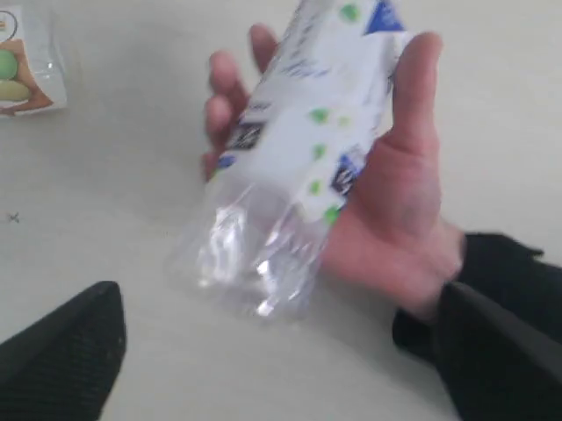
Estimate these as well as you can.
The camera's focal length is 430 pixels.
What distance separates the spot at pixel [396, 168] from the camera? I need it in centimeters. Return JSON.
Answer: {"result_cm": 19.7}
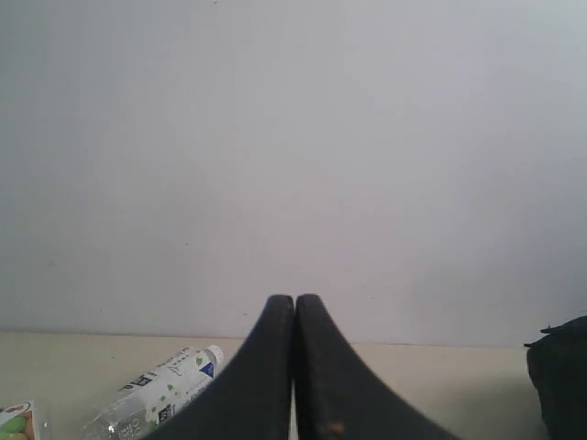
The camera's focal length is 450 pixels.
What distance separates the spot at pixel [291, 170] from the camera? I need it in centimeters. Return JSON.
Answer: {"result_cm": 69.6}
